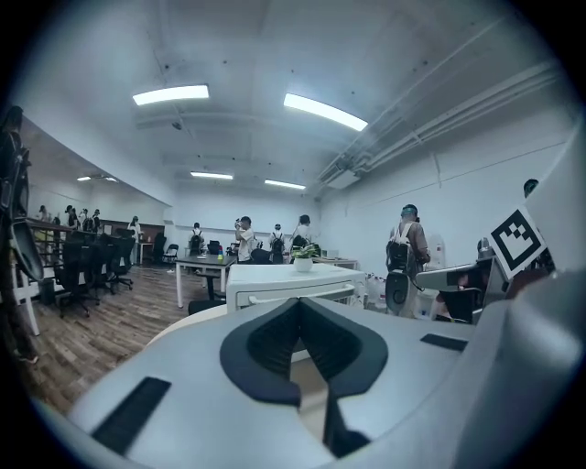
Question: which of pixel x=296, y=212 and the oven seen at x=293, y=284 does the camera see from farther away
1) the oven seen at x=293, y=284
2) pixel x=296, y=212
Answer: 2

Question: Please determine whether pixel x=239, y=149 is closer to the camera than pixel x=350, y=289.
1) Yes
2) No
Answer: 2

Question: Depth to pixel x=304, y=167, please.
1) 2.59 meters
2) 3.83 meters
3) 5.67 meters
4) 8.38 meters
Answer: 2

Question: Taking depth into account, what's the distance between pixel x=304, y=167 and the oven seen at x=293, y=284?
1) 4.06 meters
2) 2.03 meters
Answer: 1

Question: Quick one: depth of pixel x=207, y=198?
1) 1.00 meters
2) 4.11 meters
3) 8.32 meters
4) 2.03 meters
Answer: 2

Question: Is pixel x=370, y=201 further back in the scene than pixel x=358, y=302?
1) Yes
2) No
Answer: 1

